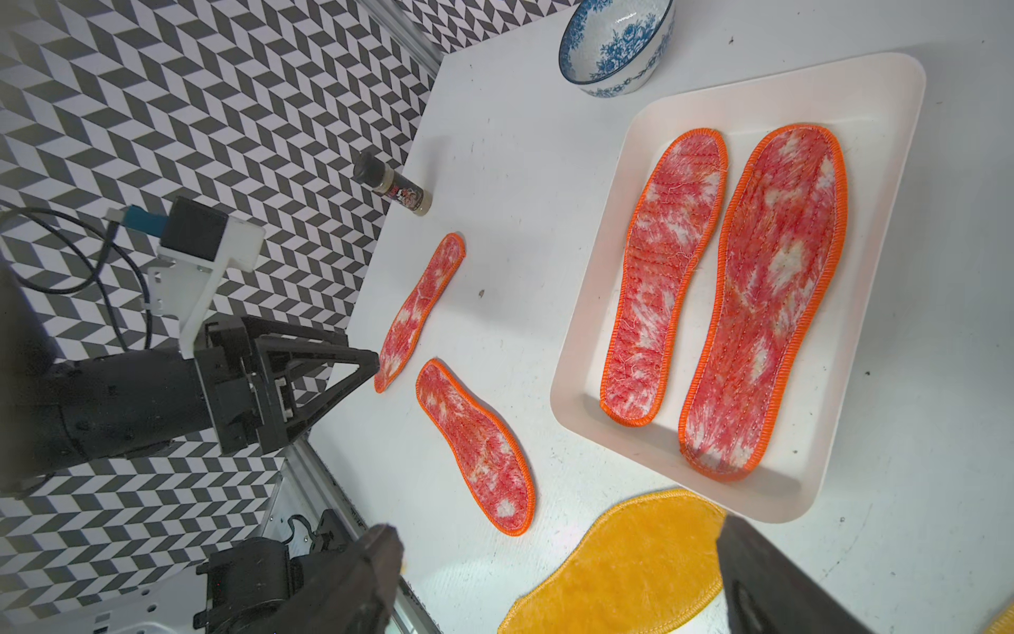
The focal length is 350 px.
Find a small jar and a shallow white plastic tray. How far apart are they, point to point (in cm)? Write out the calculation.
Small jar: pixel (371, 173), depth ≈ 48.4 cm
Shallow white plastic tray: pixel (861, 95), depth ≈ 23.4 cm
Difference across the image ≈ 44.0 cm
Depth difference = 48.4 - 23.4 = 25.0 cm
Distance = √(difference across the image² + depth difference²) = √(44.0² + 25.0²) = 50.6 cm
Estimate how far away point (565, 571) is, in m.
0.289
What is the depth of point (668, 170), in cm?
30.8
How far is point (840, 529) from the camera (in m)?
0.203
